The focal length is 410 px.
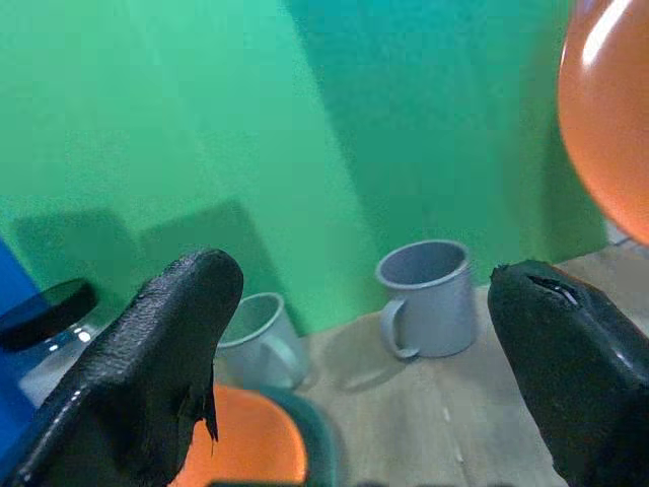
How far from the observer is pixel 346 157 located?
0.40 m

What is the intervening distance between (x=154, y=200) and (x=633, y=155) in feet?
1.36

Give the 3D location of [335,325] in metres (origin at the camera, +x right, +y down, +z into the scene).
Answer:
(0.008, 0.092, 0.473)

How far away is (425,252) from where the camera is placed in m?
0.41

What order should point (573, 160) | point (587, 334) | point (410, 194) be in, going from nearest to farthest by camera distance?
point (587, 334) < point (573, 160) < point (410, 194)

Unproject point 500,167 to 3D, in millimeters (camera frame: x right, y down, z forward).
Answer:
(167, -75, 399)

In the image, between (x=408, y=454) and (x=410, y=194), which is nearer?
(x=408, y=454)

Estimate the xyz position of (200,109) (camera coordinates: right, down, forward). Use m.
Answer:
(-0.121, -0.129, 0.390)

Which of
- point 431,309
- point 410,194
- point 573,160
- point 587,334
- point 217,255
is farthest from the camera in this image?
point 410,194

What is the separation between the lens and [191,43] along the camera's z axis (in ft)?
1.21

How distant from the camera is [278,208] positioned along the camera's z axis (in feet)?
1.40

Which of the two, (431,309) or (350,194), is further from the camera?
(350,194)

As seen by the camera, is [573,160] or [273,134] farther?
[273,134]

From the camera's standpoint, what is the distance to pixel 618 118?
0.28 m

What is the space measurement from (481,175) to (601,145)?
12.9cm

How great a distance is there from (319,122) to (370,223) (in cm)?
11.3

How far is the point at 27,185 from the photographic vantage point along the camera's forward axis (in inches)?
16.73

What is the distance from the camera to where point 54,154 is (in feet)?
1.35

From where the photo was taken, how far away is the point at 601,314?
69 millimetres

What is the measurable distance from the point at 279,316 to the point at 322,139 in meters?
0.17

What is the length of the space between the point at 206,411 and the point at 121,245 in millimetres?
417

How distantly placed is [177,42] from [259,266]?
0.752 feet

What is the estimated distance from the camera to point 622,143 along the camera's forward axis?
10.90 inches
